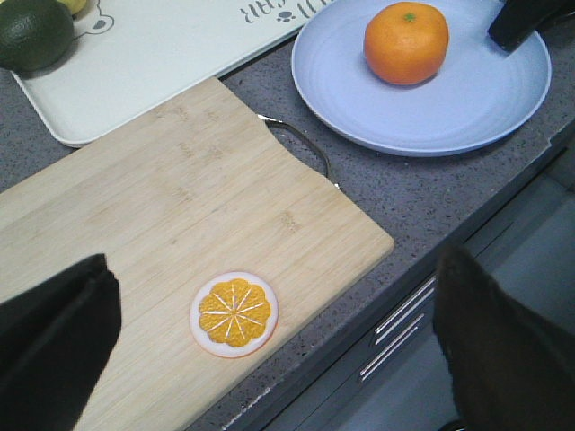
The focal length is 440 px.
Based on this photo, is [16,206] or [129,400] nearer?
[129,400]

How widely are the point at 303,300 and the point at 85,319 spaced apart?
222mm

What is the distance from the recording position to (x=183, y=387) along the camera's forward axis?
0.27 metres

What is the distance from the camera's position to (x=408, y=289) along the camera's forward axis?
36.6 cm

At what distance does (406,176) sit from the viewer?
0.37 metres

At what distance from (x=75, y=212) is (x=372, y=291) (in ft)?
0.77

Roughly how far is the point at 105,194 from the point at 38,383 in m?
0.30

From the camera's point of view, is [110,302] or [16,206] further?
[16,206]

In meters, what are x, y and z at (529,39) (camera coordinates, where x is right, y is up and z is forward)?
(0.224, 0.145, 0.412)

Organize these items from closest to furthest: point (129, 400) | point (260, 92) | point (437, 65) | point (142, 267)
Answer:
point (129, 400), point (142, 267), point (437, 65), point (260, 92)

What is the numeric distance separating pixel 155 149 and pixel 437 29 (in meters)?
0.26

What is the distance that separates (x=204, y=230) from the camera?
0.33 m

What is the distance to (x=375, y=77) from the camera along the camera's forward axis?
432 mm

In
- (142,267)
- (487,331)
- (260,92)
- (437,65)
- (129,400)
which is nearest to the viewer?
(487,331)

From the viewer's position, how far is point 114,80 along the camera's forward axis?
449 millimetres

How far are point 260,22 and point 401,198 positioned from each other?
10.37 inches

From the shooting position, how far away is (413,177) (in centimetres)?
36.6

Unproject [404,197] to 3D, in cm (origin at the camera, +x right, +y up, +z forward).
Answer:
(9.4, -0.1, 35.6)

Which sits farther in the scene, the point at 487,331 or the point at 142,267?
the point at 142,267

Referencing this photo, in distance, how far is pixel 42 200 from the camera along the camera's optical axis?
0.35m

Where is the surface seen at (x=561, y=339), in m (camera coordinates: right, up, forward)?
(0.043, -0.023, 0.069)

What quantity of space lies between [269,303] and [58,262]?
159 mm

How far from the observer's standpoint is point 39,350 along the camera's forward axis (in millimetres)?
71
